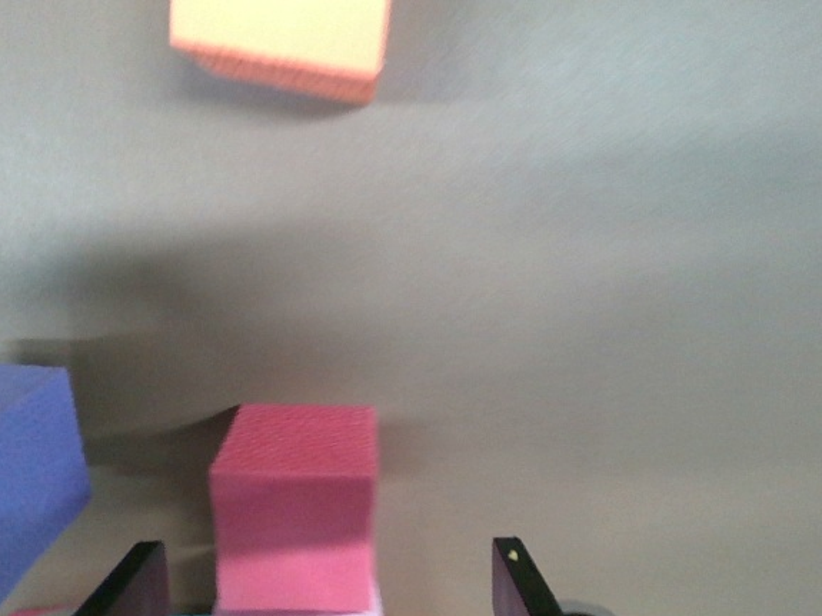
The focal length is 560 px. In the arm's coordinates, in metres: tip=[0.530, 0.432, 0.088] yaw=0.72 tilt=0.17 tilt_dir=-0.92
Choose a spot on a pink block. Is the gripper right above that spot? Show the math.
Pink block: at (293, 475)
Going straight down, the gripper lands at: (336, 497)
Error right in the image: about -0.014 m
Error up in the image: about 0.008 m
Image right, in the arm's axes = (cos(yaw), sin(yaw)) = (cos(0.72), sin(0.72)) = (0.752, 0.659)
Image up, in the arm's axes = (-sin(yaw), cos(yaw)) = (-0.659, 0.752)
Move = error right * image right + error up * image up = -0.014 * (0.752, 0.659) + 0.008 * (-0.659, 0.752) = (-0.016, -0.003) m
Target = tip + move = (0.530, 0.432) + (-0.016, -0.003) = (0.514, 0.429) m
Length of the move = sqrt((-0.016)^2 + (-0.003)^2) = 0.016 m
Lined up (within 0.02 m)? 0.016 < 0.02, so yes
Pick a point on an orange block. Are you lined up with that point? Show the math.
Orange block: at (318, 49)
Going straight down, the gripper lands at: (336, 497)
Error right in the image: about -0.001 m
Error up in the image: about 0.140 m
Image right, in the arm's axes = (cos(yaw), sin(yaw)) = (cos(0.72), sin(0.72)) = (0.752, 0.659)
Image up, in the arm's axes = (-sin(yaw), cos(yaw)) = (-0.659, 0.752)
Move = error right * image right + error up * image up = -0.001 * (0.752, 0.659) + 0.140 * (-0.659, 0.752) = (-0.093, 0.105) m
Target = tip + move = (0.530, 0.432) + (-0.093, 0.105) = (0.437, 0.537) m
Length of the move = sqrt((-0.093)^2 + 0.105^2) = 0.140 m
Lined up (within 0.02 m)? 0.140 >= 0.02, so no
